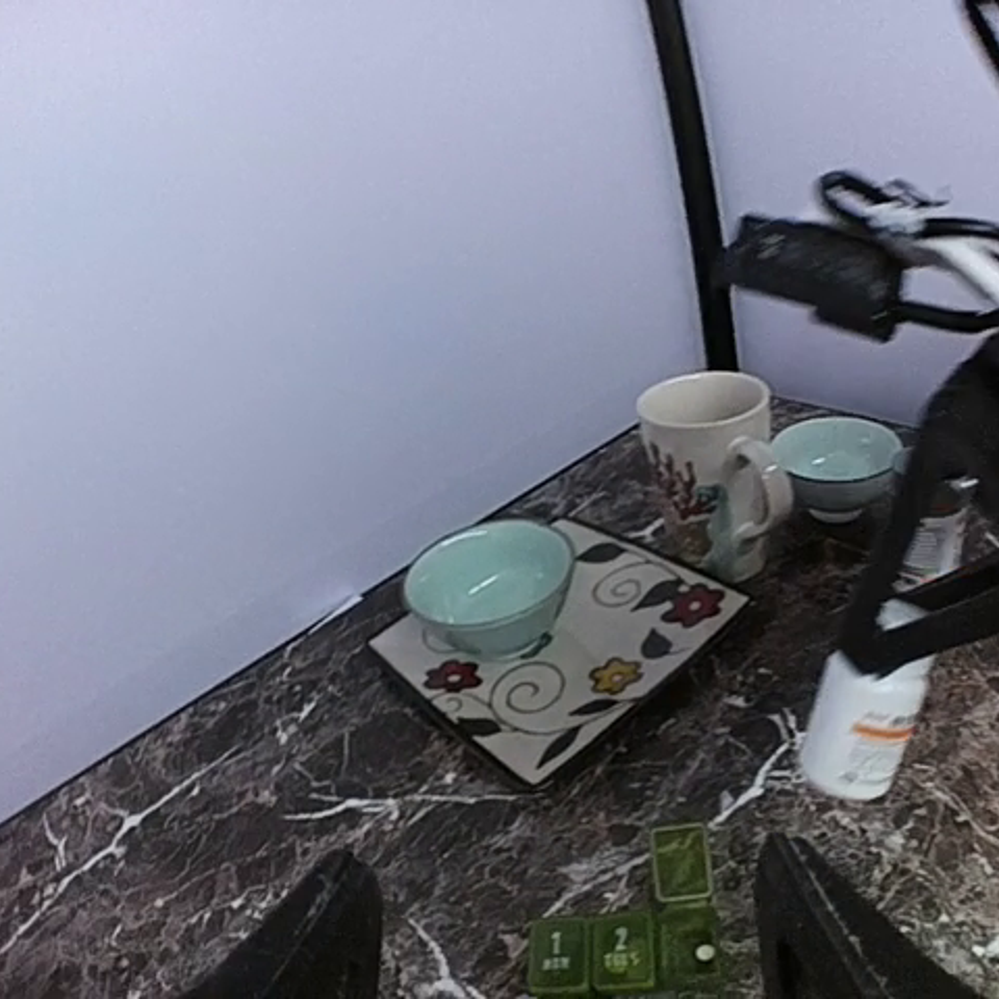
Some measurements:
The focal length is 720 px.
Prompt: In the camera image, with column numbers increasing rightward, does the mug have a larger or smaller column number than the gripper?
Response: larger

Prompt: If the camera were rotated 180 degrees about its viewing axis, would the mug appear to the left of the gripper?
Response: yes

